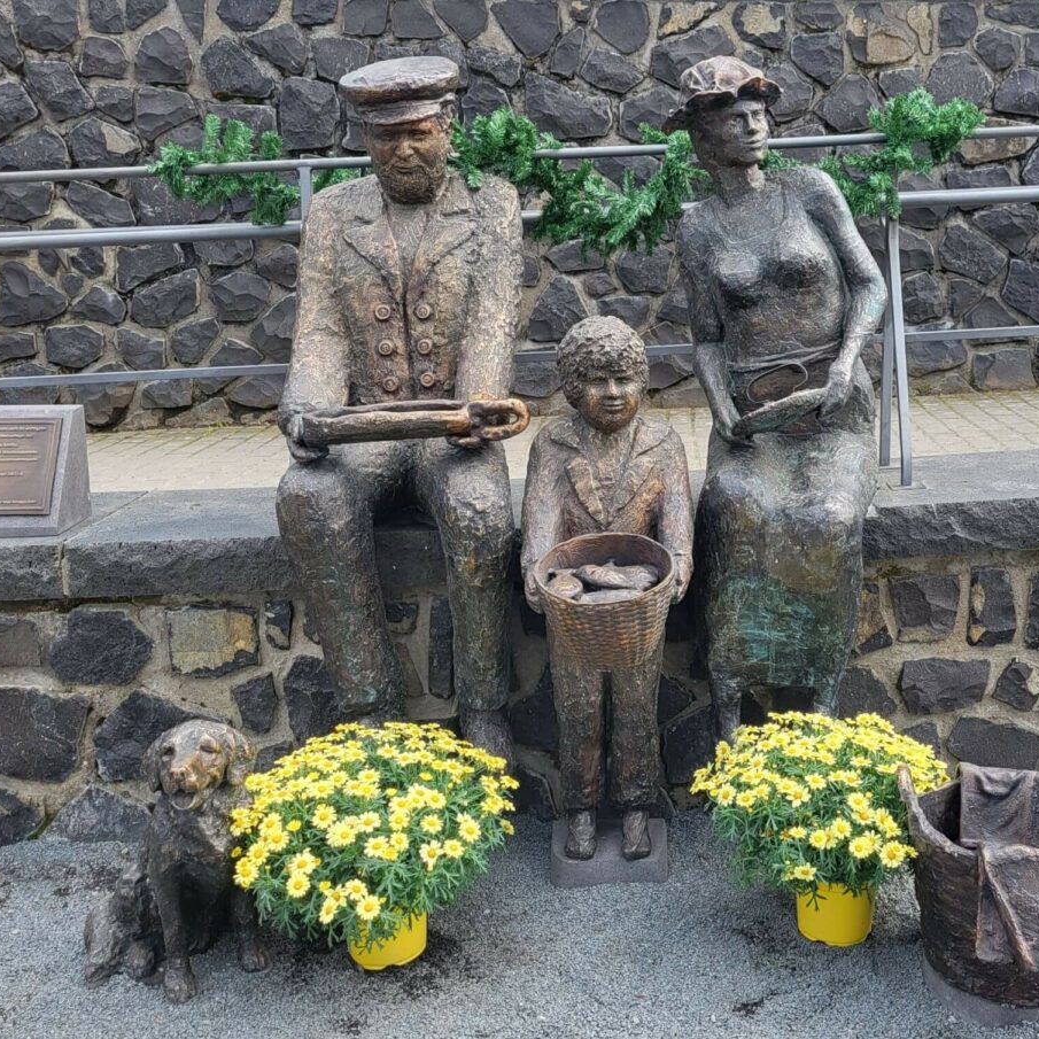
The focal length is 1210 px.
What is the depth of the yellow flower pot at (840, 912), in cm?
269.7
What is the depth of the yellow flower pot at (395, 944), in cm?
266.6
